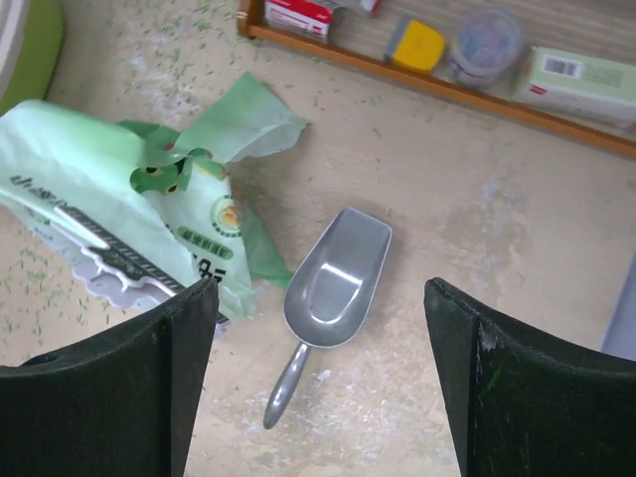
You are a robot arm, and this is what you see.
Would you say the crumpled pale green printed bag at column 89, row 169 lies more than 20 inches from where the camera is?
Nope
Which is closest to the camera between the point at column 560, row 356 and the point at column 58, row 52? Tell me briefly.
The point at column 560, row 356, it seems.
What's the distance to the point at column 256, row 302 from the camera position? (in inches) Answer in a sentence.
It's roughly 16.8 inches from the lens.
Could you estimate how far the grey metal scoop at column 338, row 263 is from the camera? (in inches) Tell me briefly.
16.0 inches.
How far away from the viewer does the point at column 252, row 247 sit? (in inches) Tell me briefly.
Approximately 15.5 inches.
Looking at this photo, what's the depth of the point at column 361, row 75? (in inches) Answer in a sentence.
I'd estimate 16.4 inches.
